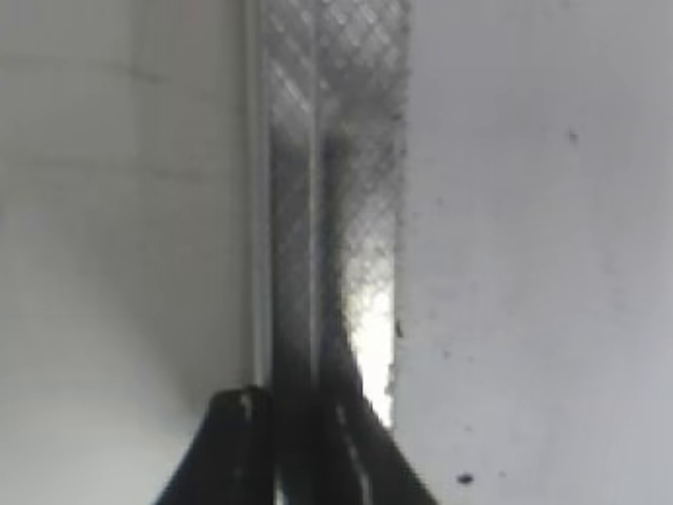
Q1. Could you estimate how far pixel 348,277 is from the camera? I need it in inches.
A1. 4.7 in.

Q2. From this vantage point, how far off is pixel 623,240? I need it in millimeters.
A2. 127 mm.

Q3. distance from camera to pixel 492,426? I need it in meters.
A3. 0.133 m.

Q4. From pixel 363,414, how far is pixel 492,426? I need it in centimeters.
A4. 2.6 cm.

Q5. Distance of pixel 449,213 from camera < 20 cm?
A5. Yes.

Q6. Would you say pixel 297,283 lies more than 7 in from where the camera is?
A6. No.

